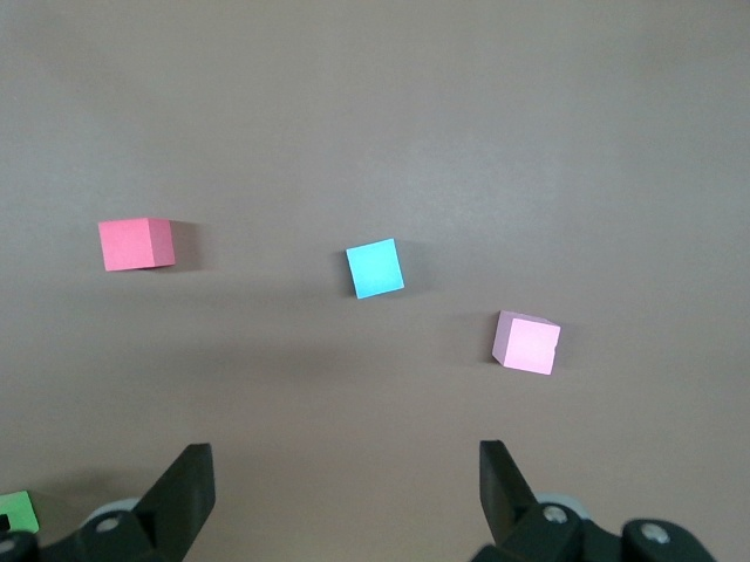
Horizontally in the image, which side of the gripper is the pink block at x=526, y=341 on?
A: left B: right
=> B
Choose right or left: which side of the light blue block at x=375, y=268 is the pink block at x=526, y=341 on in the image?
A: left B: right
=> B
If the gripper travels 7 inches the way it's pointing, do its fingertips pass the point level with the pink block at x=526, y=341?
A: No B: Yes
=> A
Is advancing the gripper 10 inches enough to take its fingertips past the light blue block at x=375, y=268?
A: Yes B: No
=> B
